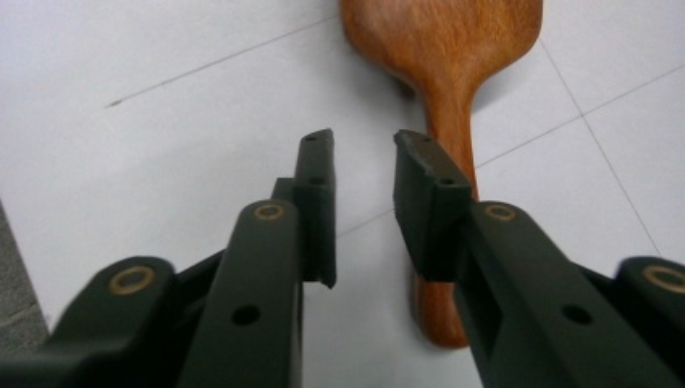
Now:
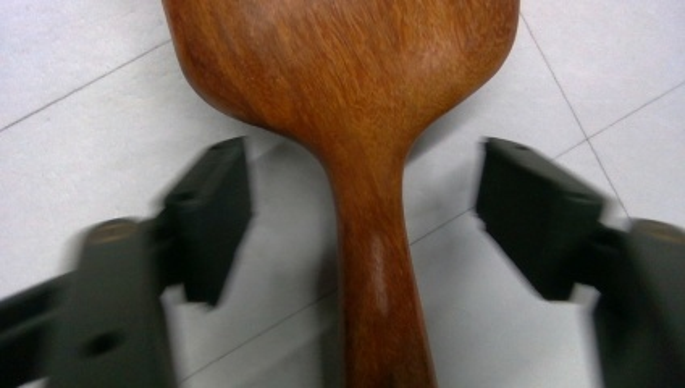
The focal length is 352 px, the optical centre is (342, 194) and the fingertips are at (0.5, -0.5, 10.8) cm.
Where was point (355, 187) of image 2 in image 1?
[445, 107]
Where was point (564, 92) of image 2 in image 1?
[566, 84]
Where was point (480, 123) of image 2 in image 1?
[512, 98]
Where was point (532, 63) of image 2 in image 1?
[544, 64]
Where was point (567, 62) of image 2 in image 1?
[568, 64]
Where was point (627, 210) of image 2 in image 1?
[611, 165]
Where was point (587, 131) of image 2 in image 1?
[582, 110]
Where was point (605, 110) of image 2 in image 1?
[593, 97]
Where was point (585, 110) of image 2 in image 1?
[580, 96]
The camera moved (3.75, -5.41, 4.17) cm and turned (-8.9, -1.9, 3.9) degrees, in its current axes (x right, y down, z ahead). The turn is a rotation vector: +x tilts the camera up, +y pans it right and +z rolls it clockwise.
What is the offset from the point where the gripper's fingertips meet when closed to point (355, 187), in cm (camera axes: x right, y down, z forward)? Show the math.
Match in image 1: (445, 107)
Lens distortion: small
With the camera's turn undone = (445, 107) rotated by (8.9, 1.9, -3.9) degrees = (455, 37)
Disparity in y = 37 − 187 = -150 px
Pixels from centre = 37 − 194 = -157 px
Depth = (focal length × move down − pixels from centre × move ahead) / disparity = (352 × (-5.41) − (-157) × 4.17) / (-150) = (-1904.32 − (-654.69)) / (-150) = -1249.63 / (-150) = 8.3 cm
Right of the camera = (x − centre x) × depth / focal length = (355 − 342) × 8.3 / 352 = 0.3 cm
Down from the camera = (y − centre y) × depth / focal length = (187 − 194) × 8.3 / 352 = -0.2 cm
From the fingertips = (right, down, depth) − fingertips = (0.3, -0.2, 8.3) − (0.5, -0.5, 10.8) = (-0.2, 0.3, -2.5) cm
Between the fingers? yes
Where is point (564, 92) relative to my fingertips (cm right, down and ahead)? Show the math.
Match in image 1: (566, 84)
Lens distortion: small
With the camera's turn undone = (566, 84) rotated by (8.9, 1.9, -3.9) degrees = (588, 0)
Disparity in y = 0 − 92 = -92 px
Pixels from centre = 0 − 194 = -194 px
Depth = (focal length × move down − pixels from centre × move ahead) / disparity = (352 × (-5.41) − (-194) × 4.17) / (-92) = (-1904.32 − (-808.98)) / (-92) = -1095.34 / (-92) = 11.9 cm
Right of the camera = (x − centre x) × depth / focal length = (564 − 342) × 11.9 / 352 = 7.5 cm
Down from the camera = (y − centre y) × depth / focal length = (92 − 194) × 11.9 / 352 = -3.4 cm
From the fingertips = (right, down, depth) − fingertips = (7.5, -3.4, 11.9) − (0.5, -0.5, 10.8) = (7.0, -2.9, 1.1) cm
Between the fingers? no
